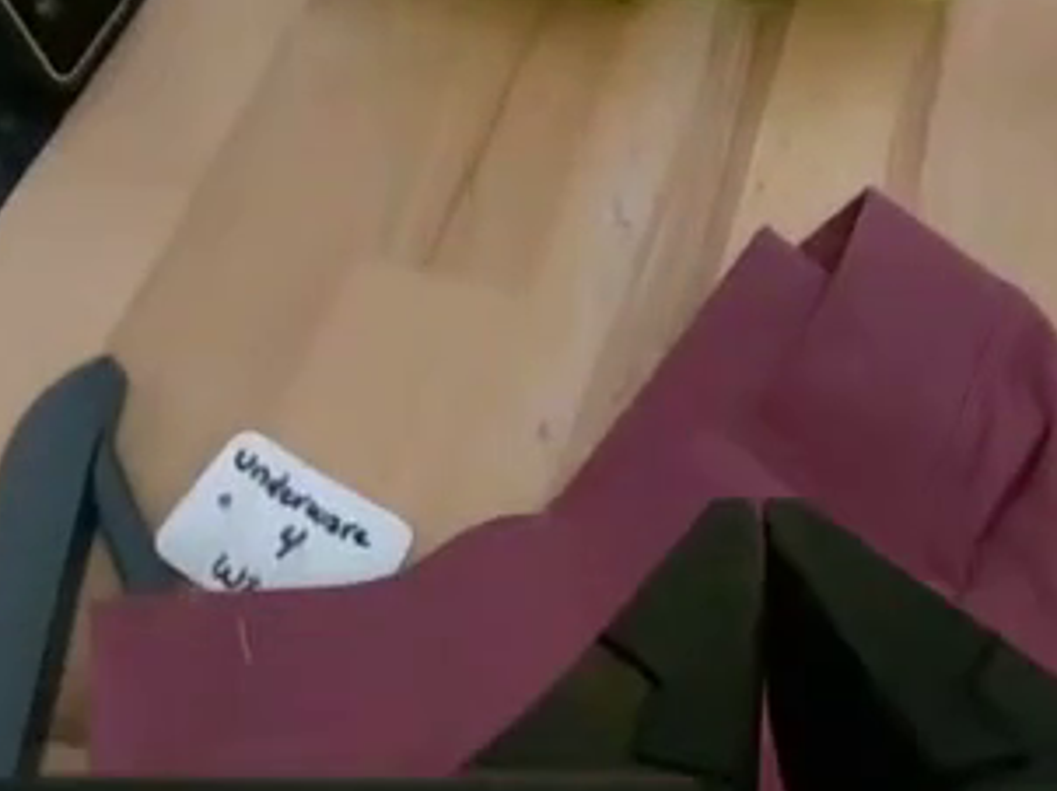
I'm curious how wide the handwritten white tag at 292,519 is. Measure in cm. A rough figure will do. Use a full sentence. From the image, the width of the handwritten white tag at 292,519 is estimated at 3 centimetres.
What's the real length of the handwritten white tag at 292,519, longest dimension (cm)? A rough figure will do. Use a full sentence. The actual length of the handwritten white tag at 292,519 is close to 4 centimetres.
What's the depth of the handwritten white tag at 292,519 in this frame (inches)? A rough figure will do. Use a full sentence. The handwritten white tag at 292,519 lies at roughly 10 inches from the camera.
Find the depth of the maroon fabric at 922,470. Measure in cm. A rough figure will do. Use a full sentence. The maroon fabric at 922,470 has a depth from the camera of 26 centimetres.
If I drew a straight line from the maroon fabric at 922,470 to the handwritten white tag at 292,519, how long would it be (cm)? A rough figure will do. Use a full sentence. The distance of the maroon fabric at 922,470 from the handwritten white tag at 292,519 is about 15 centimetres.
